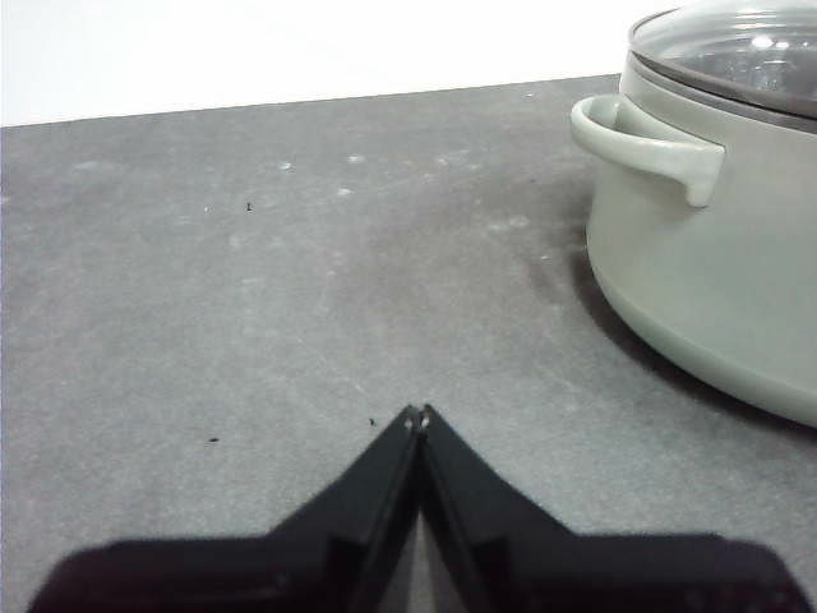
how far ahead of the gripper tips is the pot seen at (715,281) along its axis
Answer in metres.
0.110
how much to nudge the hand left or right for the pot seen at (715,281)
Answer in metres.
right 0.121
